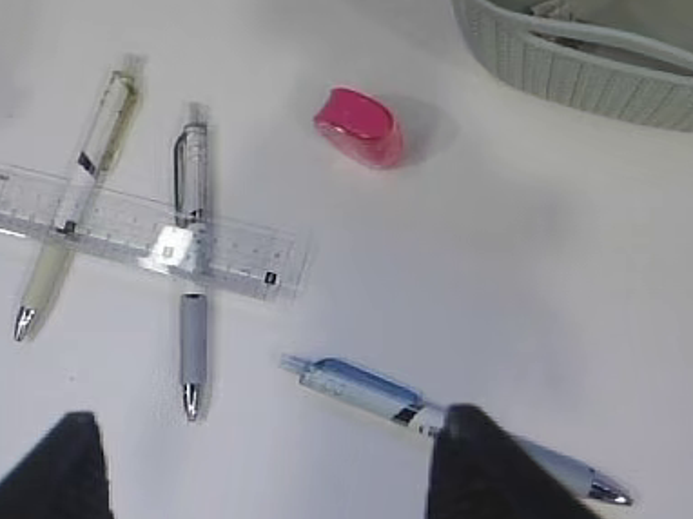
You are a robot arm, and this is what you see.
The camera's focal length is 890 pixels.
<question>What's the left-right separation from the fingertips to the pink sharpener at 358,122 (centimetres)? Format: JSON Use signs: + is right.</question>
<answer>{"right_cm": 4.6}</answer>
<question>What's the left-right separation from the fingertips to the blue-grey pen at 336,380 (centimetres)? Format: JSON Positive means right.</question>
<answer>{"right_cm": 3.5}</answer>
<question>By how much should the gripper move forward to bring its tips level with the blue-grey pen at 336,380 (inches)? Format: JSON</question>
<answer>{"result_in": 8.7}</answer>
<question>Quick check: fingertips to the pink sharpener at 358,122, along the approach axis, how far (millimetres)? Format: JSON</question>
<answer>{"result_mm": 265}</answer>
